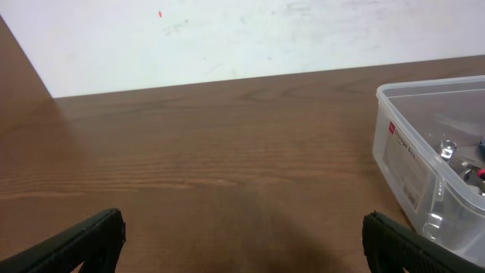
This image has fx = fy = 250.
Q: Current distance from fingertips to the container at <432, 110> (cm)? Round it. Digits only.
A: 33
